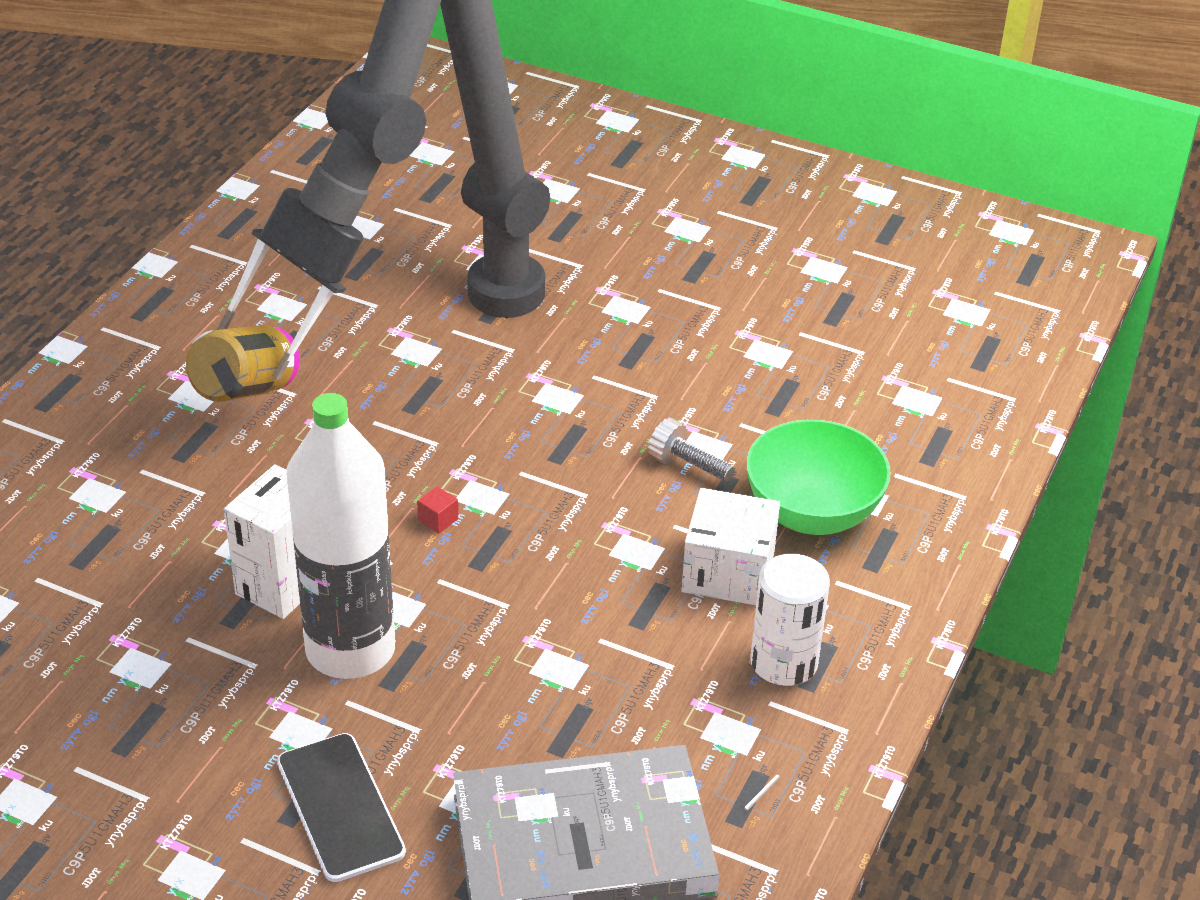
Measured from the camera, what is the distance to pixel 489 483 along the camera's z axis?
7.110 ft

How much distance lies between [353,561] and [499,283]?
60.0 cm

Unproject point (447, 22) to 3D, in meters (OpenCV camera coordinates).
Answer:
(-0.158, -0.443, 2.107)

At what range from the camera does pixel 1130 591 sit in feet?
10.503

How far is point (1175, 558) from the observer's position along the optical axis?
3259mm

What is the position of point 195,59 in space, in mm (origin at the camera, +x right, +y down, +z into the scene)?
(-857, -827, 4307)

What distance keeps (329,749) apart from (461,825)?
6.55 inches

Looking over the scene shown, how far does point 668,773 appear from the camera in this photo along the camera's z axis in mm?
1839

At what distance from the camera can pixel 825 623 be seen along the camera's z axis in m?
2.027

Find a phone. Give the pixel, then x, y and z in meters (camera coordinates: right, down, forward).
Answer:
[340,807], at (-0.234, 0.322, 1.832)

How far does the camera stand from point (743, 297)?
2419mm

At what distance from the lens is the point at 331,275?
2083 millimetres

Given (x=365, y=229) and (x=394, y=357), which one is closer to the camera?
(x=394, y=357)

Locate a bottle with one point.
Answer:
(341, 545)

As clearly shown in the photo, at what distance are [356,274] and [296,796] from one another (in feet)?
2.598

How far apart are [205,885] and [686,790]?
43.2 centimetres

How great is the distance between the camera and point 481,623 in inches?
79.35

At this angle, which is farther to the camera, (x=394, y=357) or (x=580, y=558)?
(x=394, y=357)

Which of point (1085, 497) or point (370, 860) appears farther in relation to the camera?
point (1085, 497)
